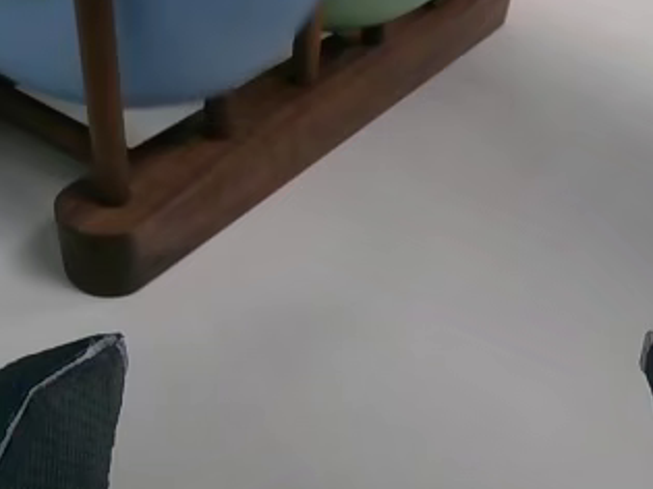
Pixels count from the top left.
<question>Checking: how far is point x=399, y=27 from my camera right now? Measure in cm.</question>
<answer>28.0 cm</answer>
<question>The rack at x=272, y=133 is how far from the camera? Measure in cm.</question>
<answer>23.4 cm</answer>
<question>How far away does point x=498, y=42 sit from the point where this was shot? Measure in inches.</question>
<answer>12.9 in</answer>
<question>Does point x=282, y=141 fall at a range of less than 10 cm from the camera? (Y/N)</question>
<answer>N</answer>
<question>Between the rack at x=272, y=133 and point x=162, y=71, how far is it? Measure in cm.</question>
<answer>5.4 cm</answer>
